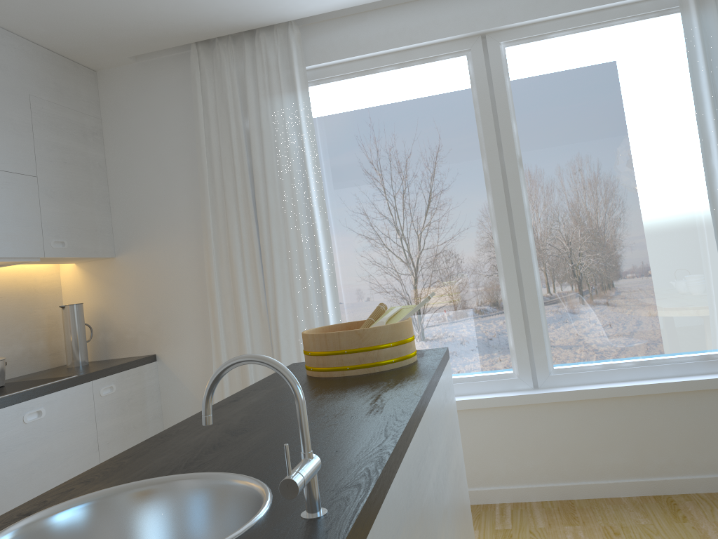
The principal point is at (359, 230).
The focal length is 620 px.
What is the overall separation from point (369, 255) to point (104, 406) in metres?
1.58

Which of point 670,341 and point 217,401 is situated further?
point 217,401

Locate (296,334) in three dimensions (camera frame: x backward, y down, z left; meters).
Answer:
(-3.35, 0.56, 0.34)

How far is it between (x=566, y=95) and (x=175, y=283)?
8.00 ft

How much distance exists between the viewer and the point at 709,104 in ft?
9.85

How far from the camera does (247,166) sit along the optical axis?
138 inches

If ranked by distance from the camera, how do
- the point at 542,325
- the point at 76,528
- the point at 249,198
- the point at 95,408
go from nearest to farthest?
the point at 76,528 < the point at 95,408 < the point at 542,325 < the point at 249,198

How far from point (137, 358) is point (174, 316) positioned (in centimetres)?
31

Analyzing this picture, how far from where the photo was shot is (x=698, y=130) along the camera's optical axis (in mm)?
3052

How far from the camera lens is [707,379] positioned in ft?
9.74

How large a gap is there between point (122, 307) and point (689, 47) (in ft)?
11.2

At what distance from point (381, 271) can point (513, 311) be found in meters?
0.74

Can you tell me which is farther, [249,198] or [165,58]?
[165,58]

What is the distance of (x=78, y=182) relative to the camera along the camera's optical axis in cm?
350

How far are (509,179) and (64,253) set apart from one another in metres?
2.40

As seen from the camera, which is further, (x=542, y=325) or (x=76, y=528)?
(x=542, y=325)

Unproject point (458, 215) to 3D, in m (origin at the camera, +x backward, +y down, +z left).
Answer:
(-3.40, -0.08, -0.54)

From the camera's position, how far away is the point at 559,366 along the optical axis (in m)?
3.25

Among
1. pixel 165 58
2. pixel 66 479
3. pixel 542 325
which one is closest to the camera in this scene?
pixel 66 479

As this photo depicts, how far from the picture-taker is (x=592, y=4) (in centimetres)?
320

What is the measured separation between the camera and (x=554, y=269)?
10.8ft

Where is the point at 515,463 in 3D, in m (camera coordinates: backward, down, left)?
(-3.19, 1.20, -0.81)

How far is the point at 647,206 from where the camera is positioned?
3.19 m
